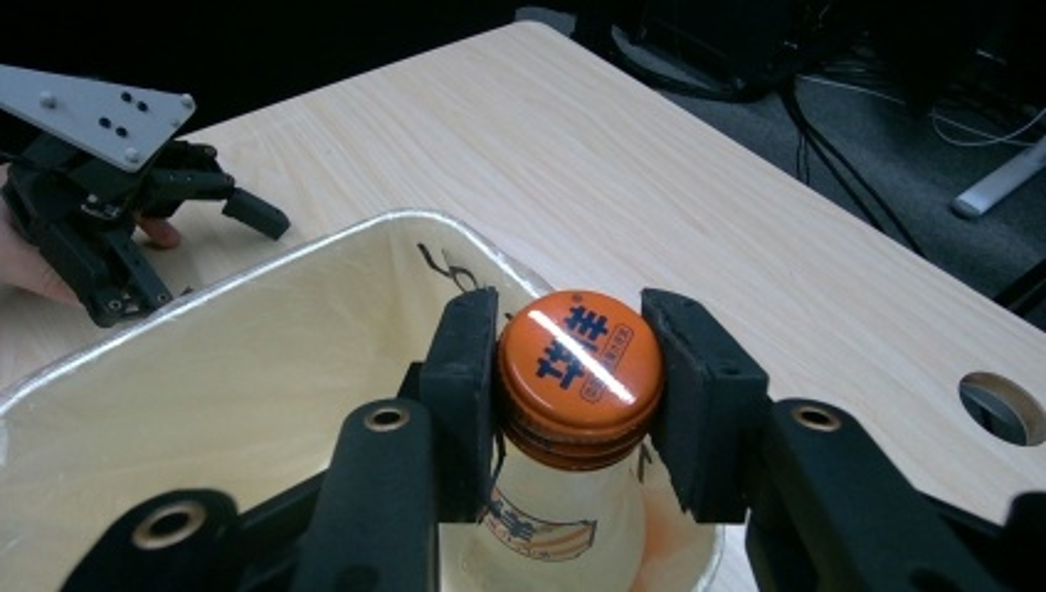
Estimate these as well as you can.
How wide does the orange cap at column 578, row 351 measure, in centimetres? Looks like 2.5 cm.
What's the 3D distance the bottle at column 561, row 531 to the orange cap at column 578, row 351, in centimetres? Estimated: 3.4 cm.
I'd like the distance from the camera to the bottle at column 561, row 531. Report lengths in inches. Roughly 3.7 in from the viewpoint.
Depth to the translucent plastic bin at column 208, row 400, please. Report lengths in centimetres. It's roughly 19.2 cm from the lens.
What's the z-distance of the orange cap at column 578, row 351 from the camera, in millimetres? About 86 mm from the camera.
